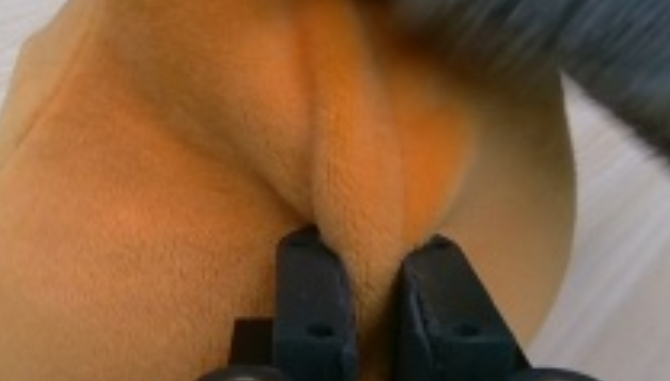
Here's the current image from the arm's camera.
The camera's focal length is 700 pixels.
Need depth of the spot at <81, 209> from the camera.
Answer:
Around 4.1in.
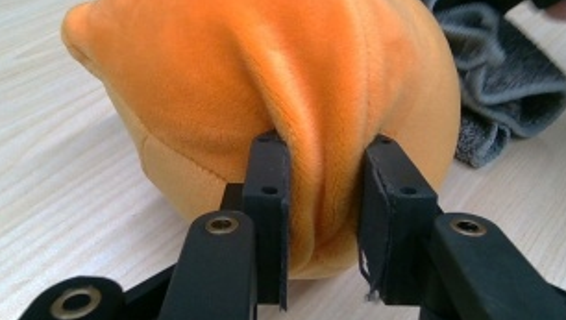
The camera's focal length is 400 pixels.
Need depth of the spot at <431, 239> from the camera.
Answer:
Around 2.9in.
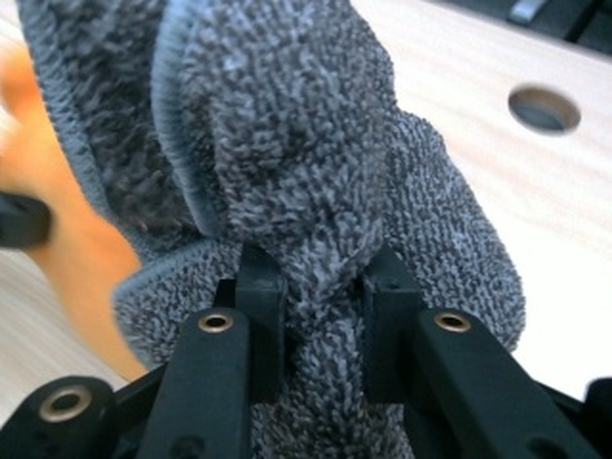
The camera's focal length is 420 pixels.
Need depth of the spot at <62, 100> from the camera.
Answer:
Around 2.8in.
